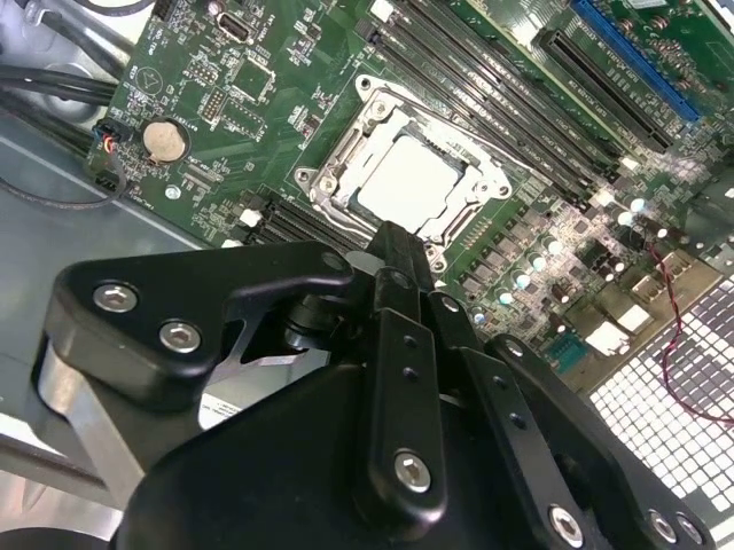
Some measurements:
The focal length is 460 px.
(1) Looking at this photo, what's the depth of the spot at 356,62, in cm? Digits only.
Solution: 22.0
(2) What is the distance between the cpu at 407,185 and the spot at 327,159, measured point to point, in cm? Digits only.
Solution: 4.4
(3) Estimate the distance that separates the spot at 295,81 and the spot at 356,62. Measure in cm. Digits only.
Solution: 3.1
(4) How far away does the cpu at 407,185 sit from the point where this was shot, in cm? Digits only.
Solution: 24.1
